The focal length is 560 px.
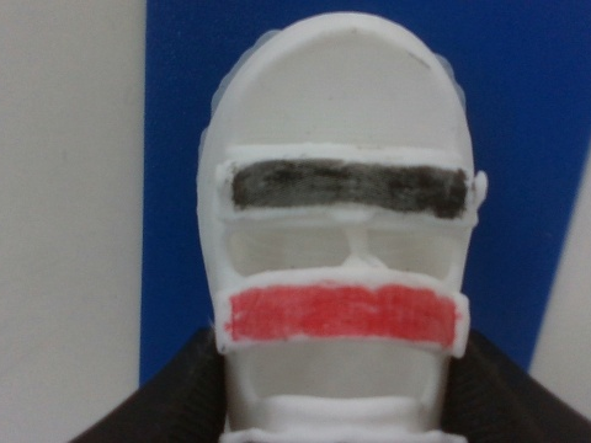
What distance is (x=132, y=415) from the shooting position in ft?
0.263

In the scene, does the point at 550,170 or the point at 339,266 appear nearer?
the point at 339,266

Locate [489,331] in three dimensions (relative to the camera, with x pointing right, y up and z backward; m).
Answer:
(0.055, -0.031, -0.157)

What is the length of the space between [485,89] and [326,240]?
6.3 centimetres

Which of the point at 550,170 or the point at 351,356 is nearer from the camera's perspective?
the point at 351,356

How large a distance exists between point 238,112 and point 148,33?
0.050m

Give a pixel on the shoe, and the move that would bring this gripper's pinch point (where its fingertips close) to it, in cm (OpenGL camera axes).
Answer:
(341, 247), offset (0.0, 2.7, 1.9)

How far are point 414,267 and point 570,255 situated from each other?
66 mm

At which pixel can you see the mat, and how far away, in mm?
(179, 148), 148 mm

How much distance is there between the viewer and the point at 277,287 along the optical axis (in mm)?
96

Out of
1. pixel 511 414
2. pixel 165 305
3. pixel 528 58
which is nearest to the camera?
pixel 511 414

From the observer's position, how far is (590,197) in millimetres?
140

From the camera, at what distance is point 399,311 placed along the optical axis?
3.75 inches

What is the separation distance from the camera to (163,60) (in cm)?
14.1

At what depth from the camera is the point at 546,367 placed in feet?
0.527

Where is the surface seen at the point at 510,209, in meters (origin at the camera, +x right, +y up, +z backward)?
(0.055, 0.003, -0.143)

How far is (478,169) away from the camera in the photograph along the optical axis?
0.139 metres

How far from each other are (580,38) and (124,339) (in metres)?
0.146

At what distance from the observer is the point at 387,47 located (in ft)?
0.343
